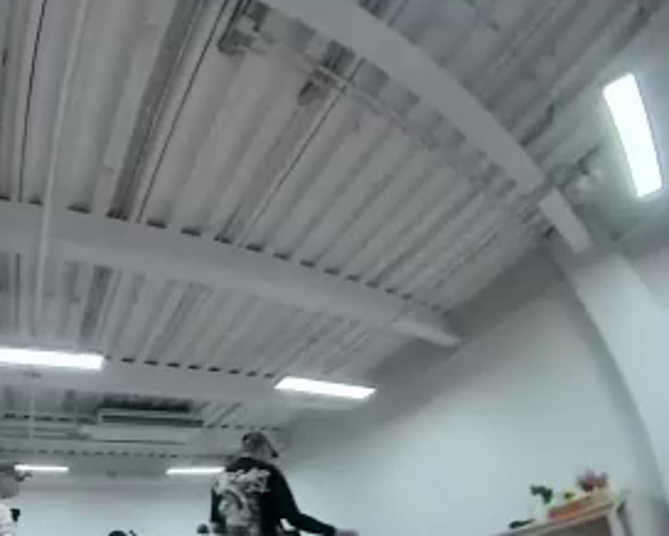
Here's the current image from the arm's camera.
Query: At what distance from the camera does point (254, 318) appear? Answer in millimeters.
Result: Maybe 3143 mm.
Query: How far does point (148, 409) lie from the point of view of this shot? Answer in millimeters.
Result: 3601 mm or so.
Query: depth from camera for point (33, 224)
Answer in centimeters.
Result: Estimated at 157.2 cm.
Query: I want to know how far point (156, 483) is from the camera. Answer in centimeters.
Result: The depth is 366.4 cm.
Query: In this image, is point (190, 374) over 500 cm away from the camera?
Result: no
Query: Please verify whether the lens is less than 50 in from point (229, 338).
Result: no
